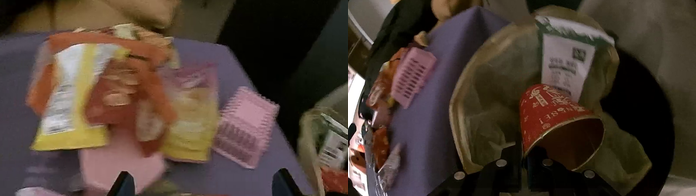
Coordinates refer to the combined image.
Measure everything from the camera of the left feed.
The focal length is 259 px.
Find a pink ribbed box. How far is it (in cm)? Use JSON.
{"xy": [247, 126], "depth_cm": 24.5}
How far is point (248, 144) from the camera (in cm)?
23.9
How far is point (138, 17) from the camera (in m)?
0.43
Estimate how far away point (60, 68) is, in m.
0.21
